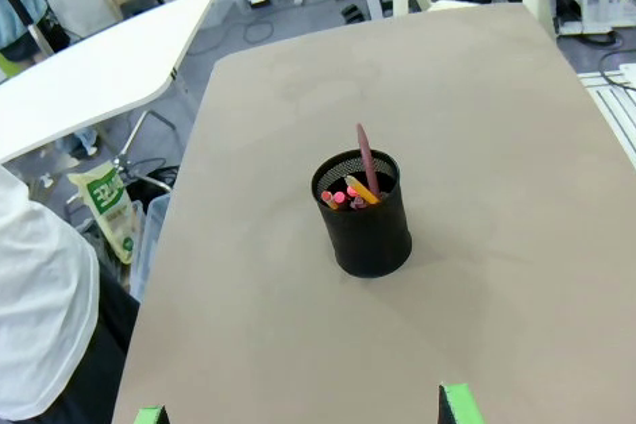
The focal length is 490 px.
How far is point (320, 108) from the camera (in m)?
0.691
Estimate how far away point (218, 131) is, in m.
0.732
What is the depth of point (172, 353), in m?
0.507
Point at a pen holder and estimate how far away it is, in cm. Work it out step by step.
Position in the image: (372, 242)
Opposite edges: (327, 227), (401, 200)
Apparent size = sqrt((401 - 327)^2 + (227 - 200)^2) = 79 px
Physical size: about 7.2 cm
Depth = focal length * physical size / apparent size = 490 * 7.2 / 79 = 44.7 cm
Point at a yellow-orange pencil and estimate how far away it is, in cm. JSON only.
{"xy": [354, 184], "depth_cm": 41.5}
